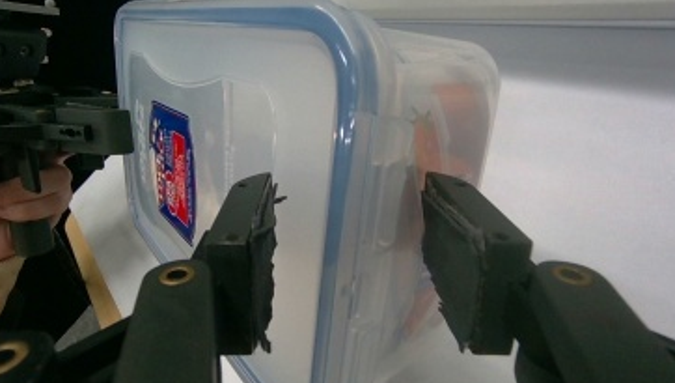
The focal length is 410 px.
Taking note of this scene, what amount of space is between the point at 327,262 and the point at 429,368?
0.104 m

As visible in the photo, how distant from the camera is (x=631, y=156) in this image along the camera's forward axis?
0.170 m

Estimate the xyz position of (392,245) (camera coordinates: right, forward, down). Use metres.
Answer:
(0.012, 0.093, 0.012)

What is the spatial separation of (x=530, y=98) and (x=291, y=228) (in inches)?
6.45

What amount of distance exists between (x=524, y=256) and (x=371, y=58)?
0.147 ft

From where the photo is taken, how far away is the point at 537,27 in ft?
0.760

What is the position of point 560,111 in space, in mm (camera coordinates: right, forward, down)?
(105, 197, -38)

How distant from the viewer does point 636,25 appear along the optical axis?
7.88 inches

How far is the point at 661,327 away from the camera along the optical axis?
0.451 feet

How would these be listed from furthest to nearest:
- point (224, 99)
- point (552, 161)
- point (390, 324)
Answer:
point (552, 161) → point (224, 99) → point (390, 324)

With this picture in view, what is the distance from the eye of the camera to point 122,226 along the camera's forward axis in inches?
14.27

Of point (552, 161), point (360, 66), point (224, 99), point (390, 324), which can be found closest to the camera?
point (360, 66)

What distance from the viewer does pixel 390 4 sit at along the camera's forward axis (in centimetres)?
31.8

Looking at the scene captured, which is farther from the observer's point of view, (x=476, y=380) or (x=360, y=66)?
(x=476, y=380)

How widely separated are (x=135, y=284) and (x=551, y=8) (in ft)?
1.099

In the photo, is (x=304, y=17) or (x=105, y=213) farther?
(x=105, y=213)

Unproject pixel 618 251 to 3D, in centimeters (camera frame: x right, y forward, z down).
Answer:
(10.3, 15.4, 2.2)

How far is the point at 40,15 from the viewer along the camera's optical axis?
0.822 feet

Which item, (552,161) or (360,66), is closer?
(360,66)

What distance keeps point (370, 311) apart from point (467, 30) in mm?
225

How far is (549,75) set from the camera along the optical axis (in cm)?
21.0

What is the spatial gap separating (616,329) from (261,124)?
0.297ft

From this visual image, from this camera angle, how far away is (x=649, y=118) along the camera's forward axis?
0.572 ft
